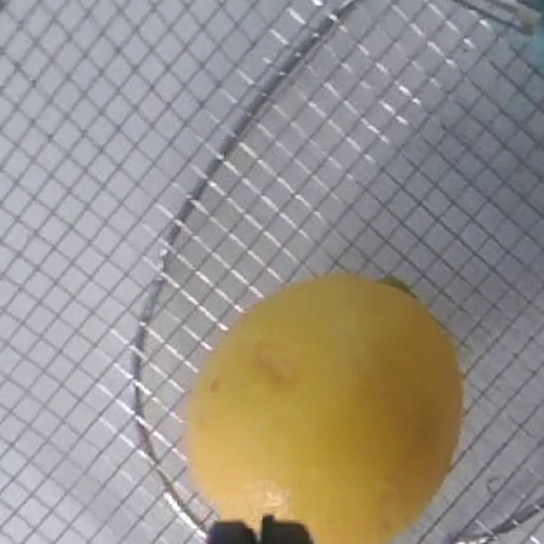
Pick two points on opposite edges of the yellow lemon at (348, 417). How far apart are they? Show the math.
Physical span ≈ 5.5 cm
Edge pixels: (207, 356), (451, 462)
Span in the image = √((451 - 207)² + (462 - 356)²) = 266 px
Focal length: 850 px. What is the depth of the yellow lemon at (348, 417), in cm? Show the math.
Distance = focal length × physical span / span in the image = 850 × 5.5 / 266 = 17.6 cm
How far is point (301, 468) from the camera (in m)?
0.162
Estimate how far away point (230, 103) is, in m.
0.213
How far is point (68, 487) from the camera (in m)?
0.230
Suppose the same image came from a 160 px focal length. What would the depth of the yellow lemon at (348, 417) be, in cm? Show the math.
Distance = focal length × physical span / span in the image = 160 × 5.5 / 266 = 3.3 cm
